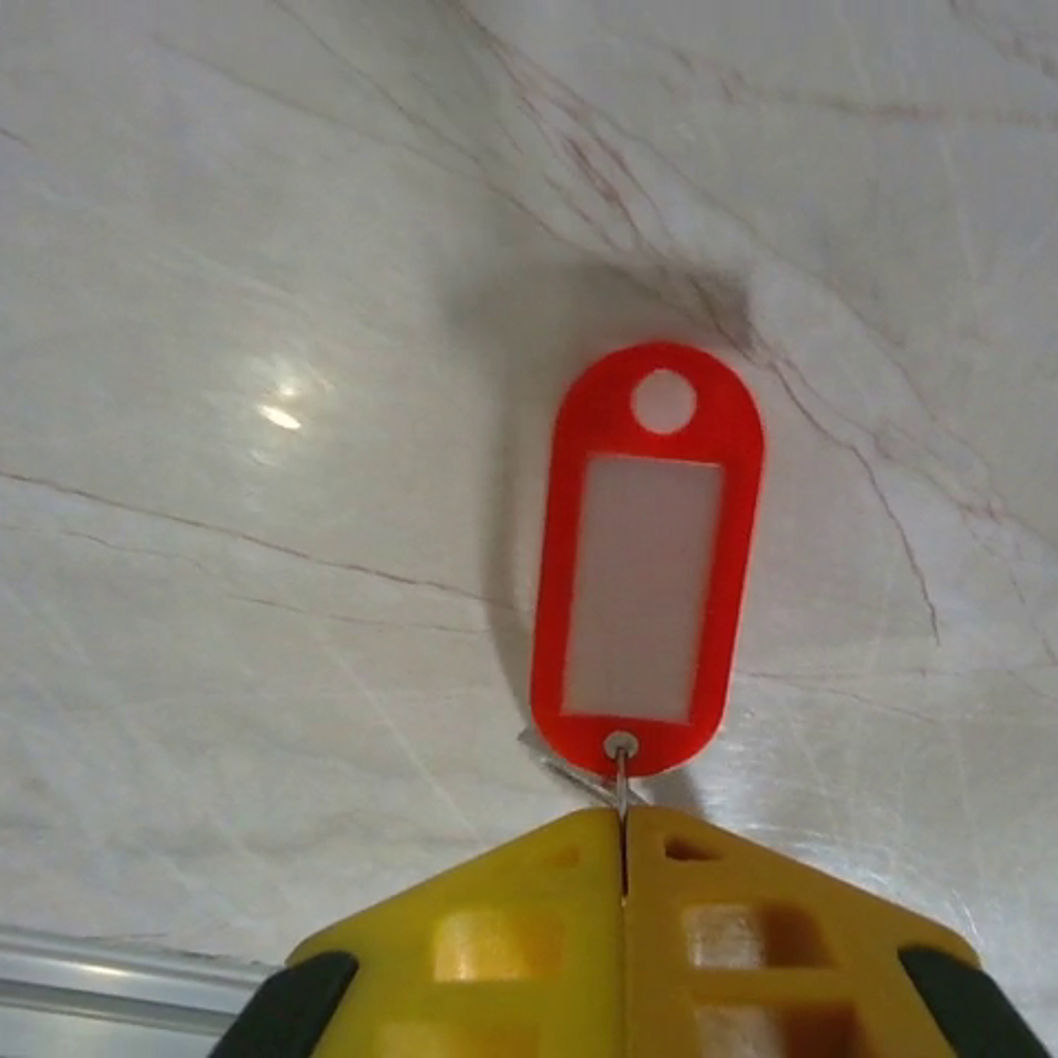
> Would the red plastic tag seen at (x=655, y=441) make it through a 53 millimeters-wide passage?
yes
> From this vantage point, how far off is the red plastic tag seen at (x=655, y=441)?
approximately 92 millimeters
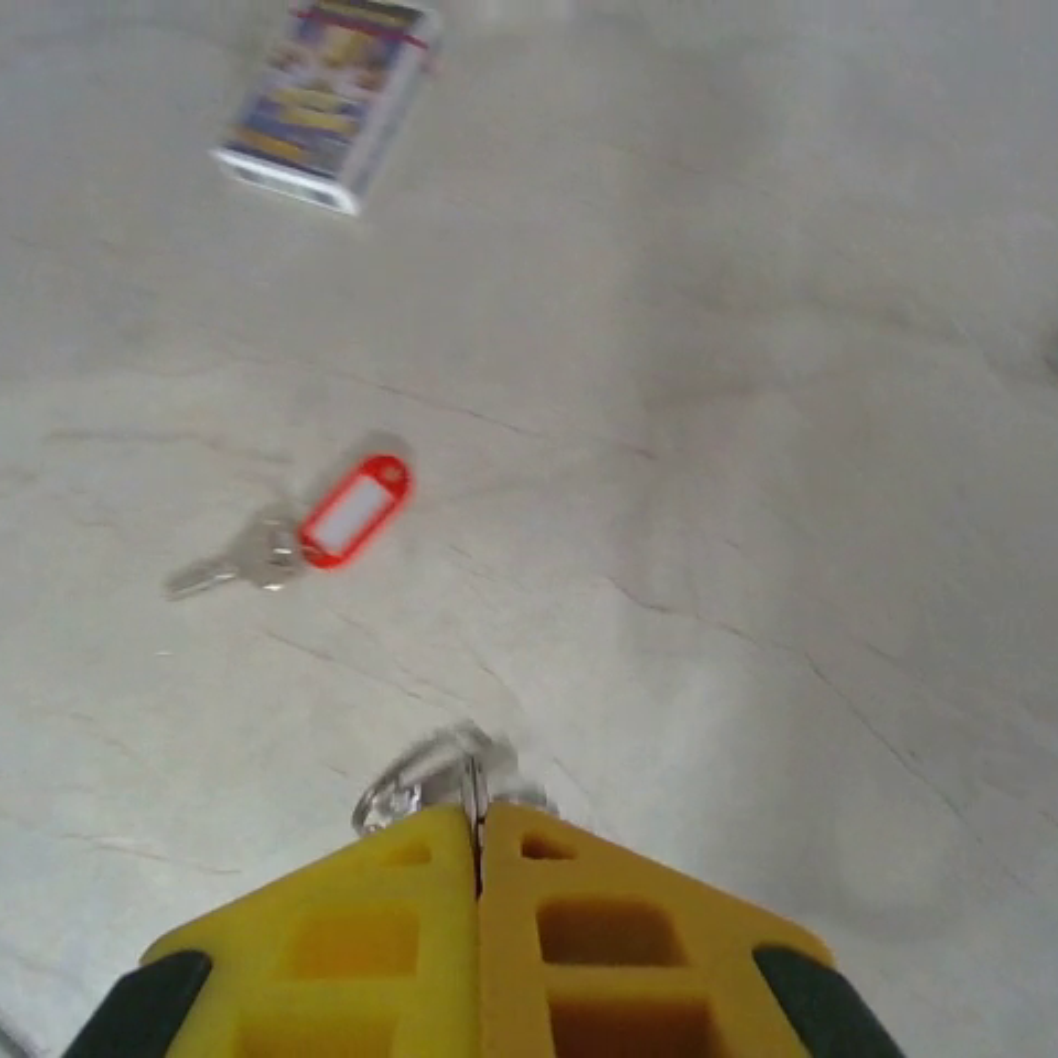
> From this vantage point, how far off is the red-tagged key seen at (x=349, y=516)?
approximately 310 millimeters
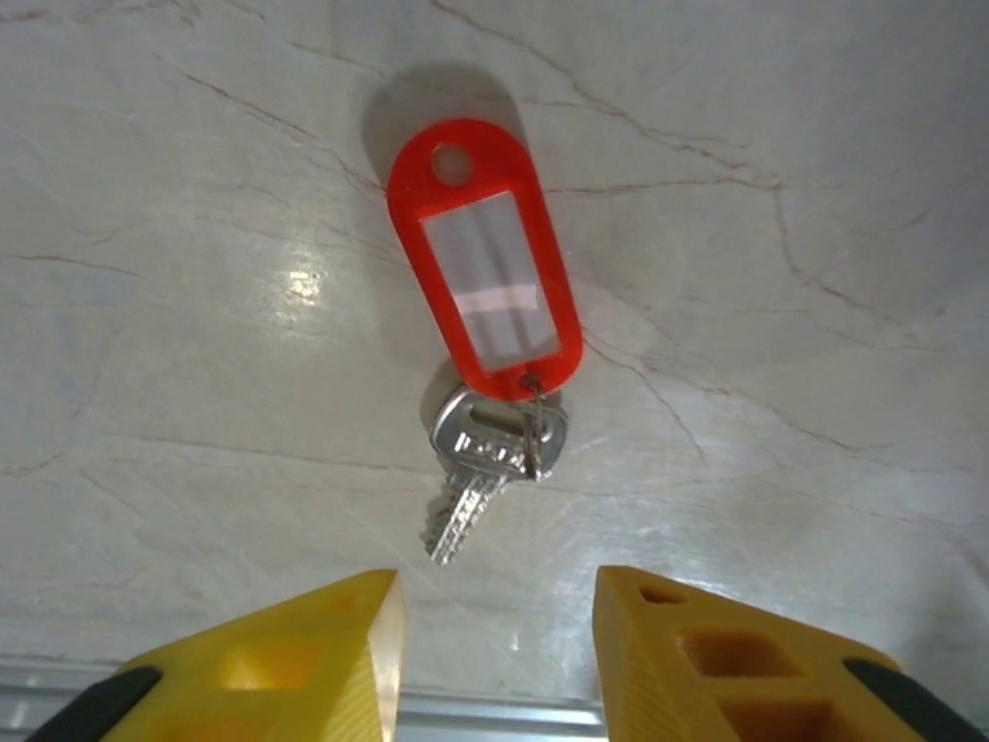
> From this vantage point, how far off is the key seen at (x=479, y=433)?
approximately 117 millimeters
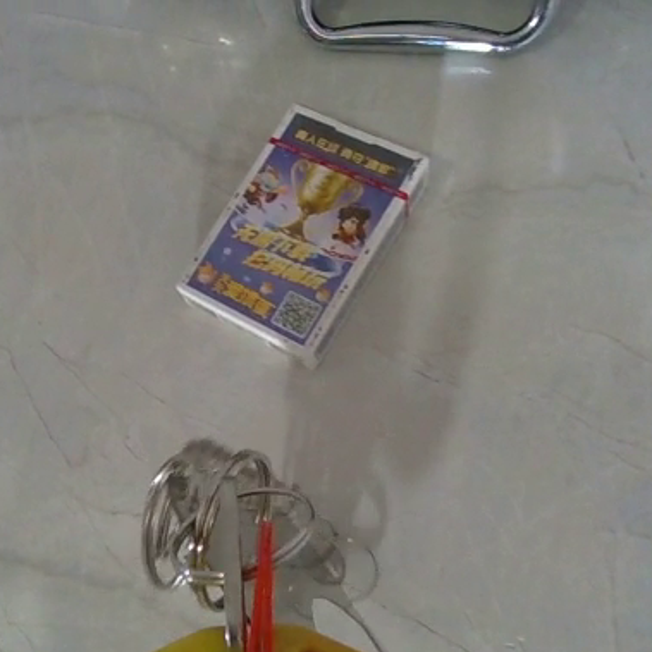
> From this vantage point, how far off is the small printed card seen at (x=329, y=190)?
approximately 253 millimeters
